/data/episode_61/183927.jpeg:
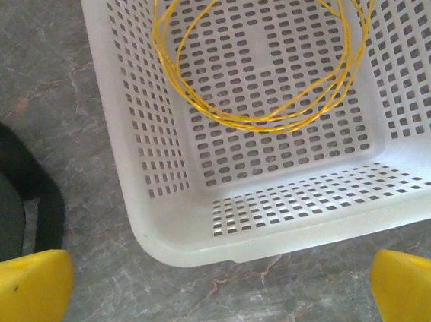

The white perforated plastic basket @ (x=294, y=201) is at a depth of 241 millimeters.
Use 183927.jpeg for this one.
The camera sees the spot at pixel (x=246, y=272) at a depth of 300 millimeters.
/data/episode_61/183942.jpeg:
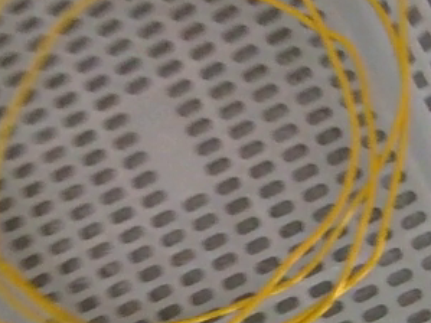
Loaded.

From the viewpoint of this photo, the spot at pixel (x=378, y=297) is 235 millimeters away.
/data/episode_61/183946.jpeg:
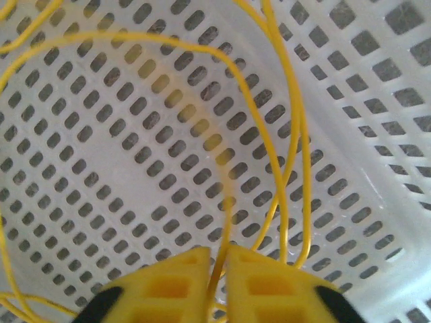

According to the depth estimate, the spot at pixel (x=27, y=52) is 131 millimeters from the camera.
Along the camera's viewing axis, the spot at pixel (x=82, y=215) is 147 millimeters out.
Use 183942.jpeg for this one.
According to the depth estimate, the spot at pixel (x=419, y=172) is 237 millimeters from the camera.
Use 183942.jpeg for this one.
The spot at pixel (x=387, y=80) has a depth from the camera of 239 millimeters.
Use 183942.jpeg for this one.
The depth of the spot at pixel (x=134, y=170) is 248 millimeters.
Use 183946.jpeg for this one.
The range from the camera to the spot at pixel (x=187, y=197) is 138 millimeters.
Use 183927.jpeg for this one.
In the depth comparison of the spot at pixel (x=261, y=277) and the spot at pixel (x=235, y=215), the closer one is the spot at pixel (x=235, y=215).
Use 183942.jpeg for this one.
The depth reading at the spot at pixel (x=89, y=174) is 250 millimeters.
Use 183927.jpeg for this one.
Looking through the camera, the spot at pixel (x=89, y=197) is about 311 millimeters away.
